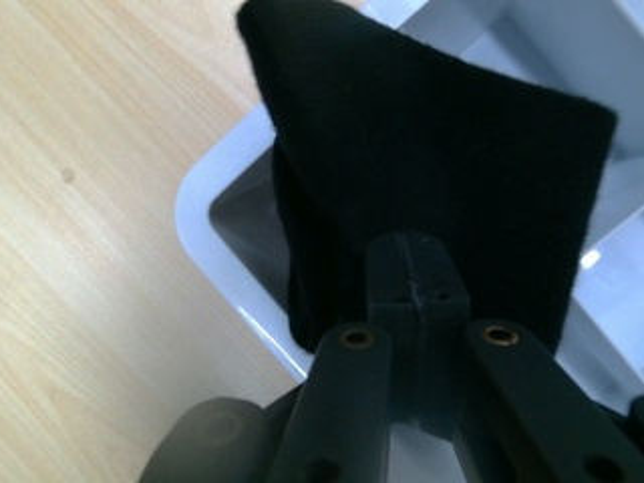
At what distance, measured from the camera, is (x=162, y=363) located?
0.203 metres

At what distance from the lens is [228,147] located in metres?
0.104

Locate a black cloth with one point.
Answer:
(419, 172)

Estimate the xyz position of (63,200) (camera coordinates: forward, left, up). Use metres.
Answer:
(0.203, 0.113, 0.018)

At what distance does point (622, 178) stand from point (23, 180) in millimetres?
243

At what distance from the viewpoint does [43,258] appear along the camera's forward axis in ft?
0.679

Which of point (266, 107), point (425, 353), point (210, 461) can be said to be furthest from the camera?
point (266, 107)

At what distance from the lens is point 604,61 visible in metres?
0.129

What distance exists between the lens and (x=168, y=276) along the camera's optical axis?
0.198 metres

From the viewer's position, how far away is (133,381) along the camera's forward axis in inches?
8.12

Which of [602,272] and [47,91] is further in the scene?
[47,91]

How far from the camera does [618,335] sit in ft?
0.545

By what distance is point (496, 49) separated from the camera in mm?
162

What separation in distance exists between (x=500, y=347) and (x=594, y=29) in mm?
112

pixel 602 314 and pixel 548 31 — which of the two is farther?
pixel 602 314

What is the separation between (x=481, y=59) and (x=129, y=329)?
0.188 metres

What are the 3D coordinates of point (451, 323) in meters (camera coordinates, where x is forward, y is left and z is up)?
(0.076, -0.023, -0.014)

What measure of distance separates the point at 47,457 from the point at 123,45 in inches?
7.58
